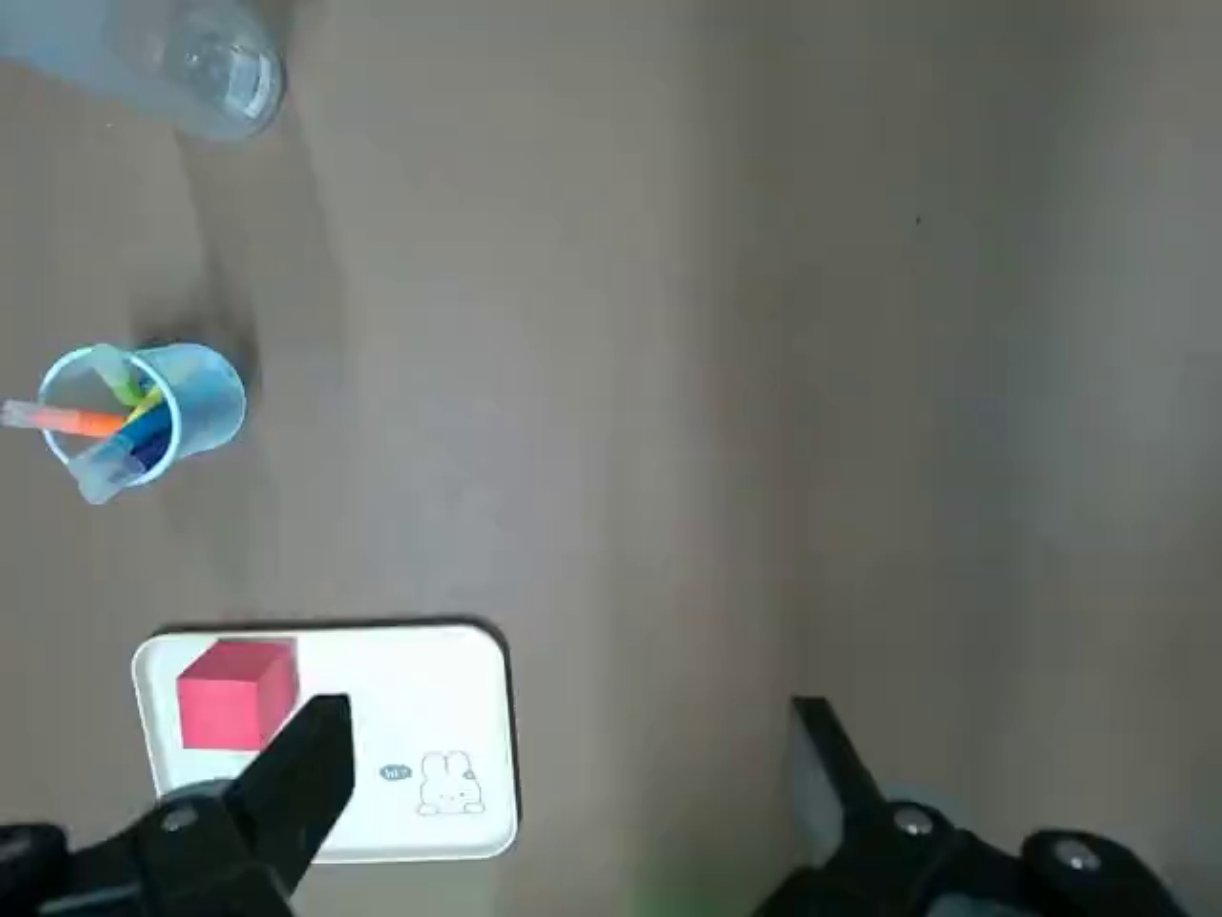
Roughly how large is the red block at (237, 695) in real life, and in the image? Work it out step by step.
True span ≈ 8.4 cm
Edges: (237, 640), (237, 749)
Apparent span = 749 − 640 = 109 px
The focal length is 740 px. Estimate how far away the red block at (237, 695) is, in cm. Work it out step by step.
Distance = focal length × true span / apparent span = 740 × 8.4 / 109 = 57.0 cm
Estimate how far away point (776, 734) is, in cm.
62.6
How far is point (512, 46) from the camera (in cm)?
50.9
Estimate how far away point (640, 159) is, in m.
0.53
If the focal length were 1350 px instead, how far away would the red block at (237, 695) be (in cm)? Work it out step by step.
Distance = focal length × true span / apparent span = 1350 × 8.4 / 109 = 104.0 cm
